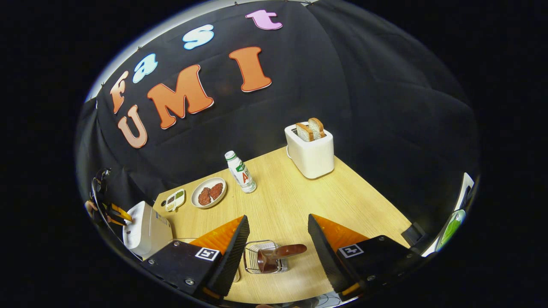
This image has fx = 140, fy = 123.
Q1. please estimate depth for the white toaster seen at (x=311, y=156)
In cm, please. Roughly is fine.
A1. In camera coordinates, the white toaster seen at (x=311, y=156) has a depth of 43 cm.

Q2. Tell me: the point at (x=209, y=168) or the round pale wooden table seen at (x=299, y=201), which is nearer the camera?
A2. When the point at (x=209, y=168) and the round pale wooden table seen at (x=299, y=201) are compared by distance to the camera, the closer is the round pale wooden table seen at (x=299, y=201).

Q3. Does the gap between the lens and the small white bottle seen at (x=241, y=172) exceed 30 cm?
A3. yes

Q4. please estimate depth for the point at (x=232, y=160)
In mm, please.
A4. The camera is separated from the point at (x=232, y=160) by 467 mm.

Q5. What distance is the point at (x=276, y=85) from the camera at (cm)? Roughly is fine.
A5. Relative to the camera, the point at (x=276, y=85) sits at a depth of 65 cm.

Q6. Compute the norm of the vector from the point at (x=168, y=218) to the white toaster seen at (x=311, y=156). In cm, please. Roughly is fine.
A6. The real-world distance between the point at (x=168, y=218) and the white toaster seen at (x=311, y=156) is approximately 81 cm.

